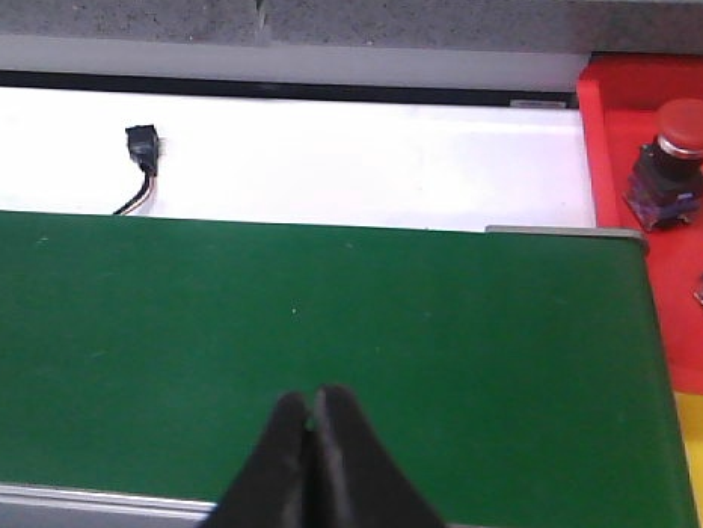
sideways alignment to the small black connector seen at column 141, row 138 - 12.3 cm to the left.
the red button seen at column 694, row 125 L/R of the fingertips - Right.
tool tip to the small black connector seen at column 141, row 138 along axis - 41.3 cm.
forward distance from fingertips along the gripper's axis to the red button seen at column 694, row 125 - 30.0 cm.
